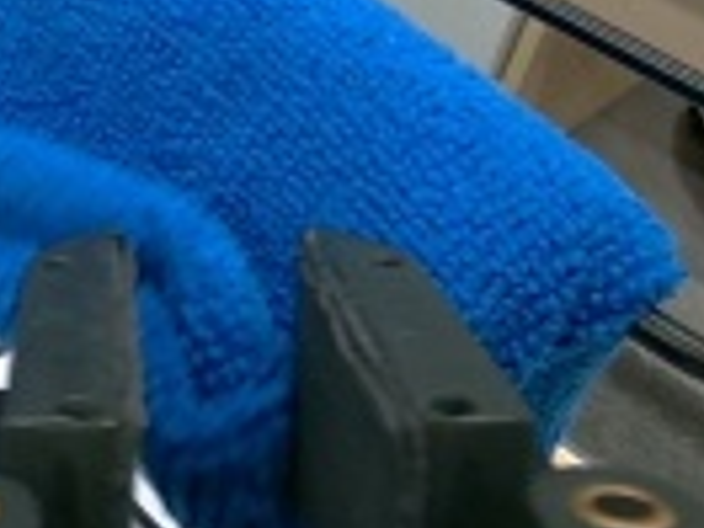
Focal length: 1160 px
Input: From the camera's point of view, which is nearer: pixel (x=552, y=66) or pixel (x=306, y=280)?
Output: pixel (x=306, y=280)
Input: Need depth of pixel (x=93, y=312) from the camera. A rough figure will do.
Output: 9 centimetres
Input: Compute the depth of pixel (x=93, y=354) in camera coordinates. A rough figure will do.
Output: 8 centimetres
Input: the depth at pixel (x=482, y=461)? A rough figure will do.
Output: 8 centimetres
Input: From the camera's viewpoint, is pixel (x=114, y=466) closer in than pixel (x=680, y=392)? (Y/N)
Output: Y
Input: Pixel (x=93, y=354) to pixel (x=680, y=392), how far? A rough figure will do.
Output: 148 centimetres
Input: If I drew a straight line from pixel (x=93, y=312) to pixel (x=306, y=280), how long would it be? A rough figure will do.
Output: 2 centimetres
